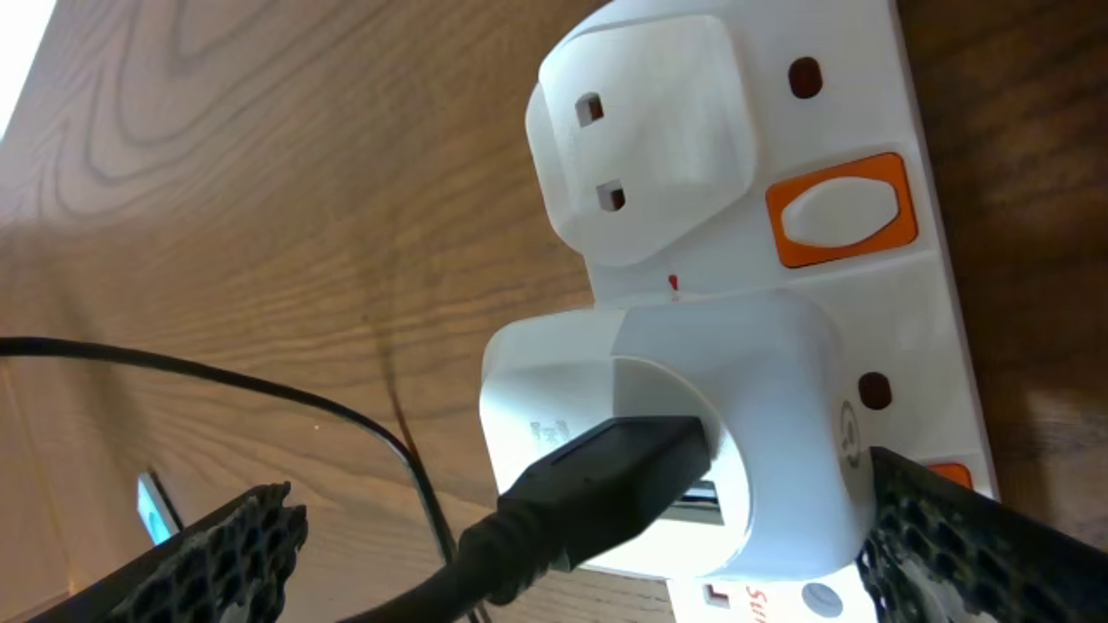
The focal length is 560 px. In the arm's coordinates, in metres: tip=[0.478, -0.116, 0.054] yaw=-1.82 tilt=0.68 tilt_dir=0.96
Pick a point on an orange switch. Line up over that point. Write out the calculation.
Orange switch: at (833, 215)
Going straight down, the gripper lands at: (700, 403)
Error right in the picture ≈ 0.032 m
Error up in the picture ≈ 0.049 m
Picture right, in the arm's axes = (cos(yaw), sin(yaw)) = (cos(-1.82), sin(-1.82)) = (-0.247, -0.969)
Picture up, in the arm's axes = (-sin(yaw), cos(yaw)) = (0.969, -0.247)
Move = error right × picture right + error up × picture up = 0.032 × (-0.247, -0.969) + 0.049 × (0.969, -0.247) = (0.040, -0.043) m
New position = tip + move = (0.478, -0.116) + (0.040, -0.043) = (0.518, -0.159) m
Length of the move = √(0.040² + (-0.043)²) = 0.059 m
Already lined up (within 0.02 m)? 0.059 ≥ 0.02, so no
